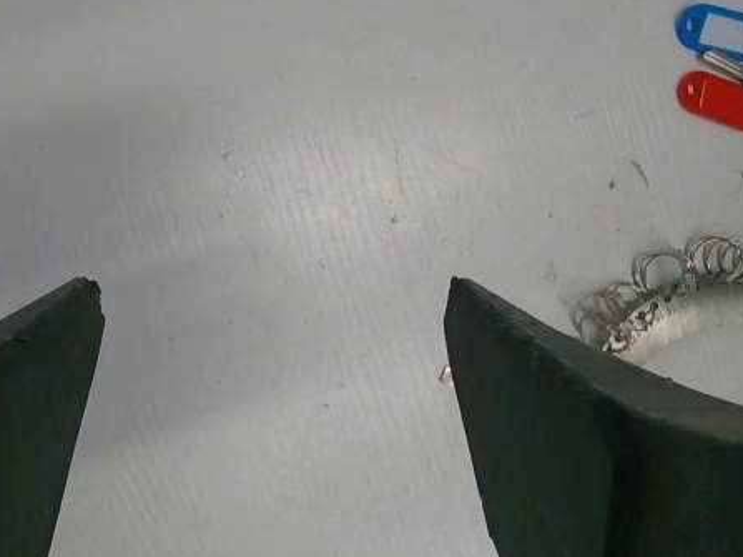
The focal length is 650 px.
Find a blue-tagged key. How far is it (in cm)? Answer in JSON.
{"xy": [737, 34], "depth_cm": 31.6}
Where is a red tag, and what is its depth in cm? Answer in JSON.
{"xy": [708, 95], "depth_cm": 31.5}
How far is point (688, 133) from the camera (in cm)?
31.7
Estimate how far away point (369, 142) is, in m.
0.292
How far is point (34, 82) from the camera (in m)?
0.269
